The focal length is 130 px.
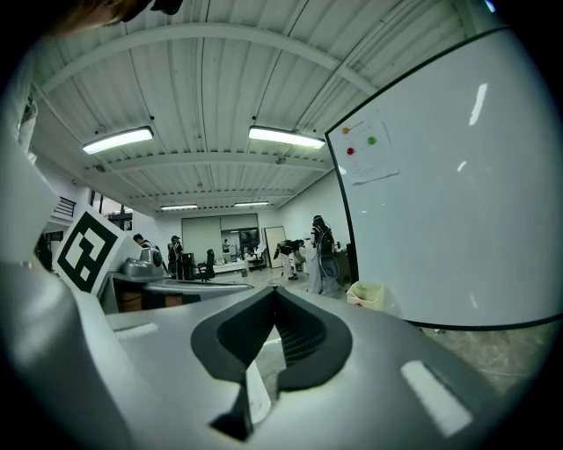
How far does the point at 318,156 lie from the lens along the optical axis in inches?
109.68

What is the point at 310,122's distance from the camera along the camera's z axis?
178.3cm

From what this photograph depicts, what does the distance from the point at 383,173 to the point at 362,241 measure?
277 millimetres

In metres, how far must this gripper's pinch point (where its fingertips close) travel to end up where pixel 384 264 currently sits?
0.518

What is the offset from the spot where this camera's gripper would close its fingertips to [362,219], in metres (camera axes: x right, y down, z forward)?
(0.346, -0.067, 0.386)

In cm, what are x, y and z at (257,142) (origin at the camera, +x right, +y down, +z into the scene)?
(-39.8, -140.9, 211.4)

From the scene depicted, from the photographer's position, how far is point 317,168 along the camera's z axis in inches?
116.94

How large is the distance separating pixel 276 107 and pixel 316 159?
171.5 cm

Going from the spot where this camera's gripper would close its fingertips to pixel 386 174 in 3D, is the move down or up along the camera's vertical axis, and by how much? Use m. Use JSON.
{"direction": "up", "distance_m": 0.228}

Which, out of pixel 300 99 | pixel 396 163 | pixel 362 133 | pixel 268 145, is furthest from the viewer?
pixel 268 145

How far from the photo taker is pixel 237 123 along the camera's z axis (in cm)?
162.1

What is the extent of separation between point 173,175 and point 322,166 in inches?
138.75

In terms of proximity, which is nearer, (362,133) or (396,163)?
(396,163)

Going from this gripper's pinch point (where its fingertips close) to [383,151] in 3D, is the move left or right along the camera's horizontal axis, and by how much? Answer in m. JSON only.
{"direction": "right", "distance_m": 0.391}

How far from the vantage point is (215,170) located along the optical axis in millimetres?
2724

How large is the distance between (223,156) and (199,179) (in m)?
1.247

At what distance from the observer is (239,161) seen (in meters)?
2.270

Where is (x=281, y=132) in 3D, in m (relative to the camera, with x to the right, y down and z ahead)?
(0.026, -1.202, 1.562)

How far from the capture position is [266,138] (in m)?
1.623

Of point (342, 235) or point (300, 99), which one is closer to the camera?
point (300, 99)

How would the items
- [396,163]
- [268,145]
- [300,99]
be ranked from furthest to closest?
[268,145], [300,99], [396,163]

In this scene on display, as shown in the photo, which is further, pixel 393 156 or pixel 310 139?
pixel 310 139

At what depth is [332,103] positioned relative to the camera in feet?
4.664

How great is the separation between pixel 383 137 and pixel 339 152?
0.212 metres

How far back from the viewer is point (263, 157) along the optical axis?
2450mm

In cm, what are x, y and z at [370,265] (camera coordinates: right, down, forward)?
(36.9, 17.5, 46.5)

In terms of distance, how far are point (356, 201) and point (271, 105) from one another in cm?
176.4
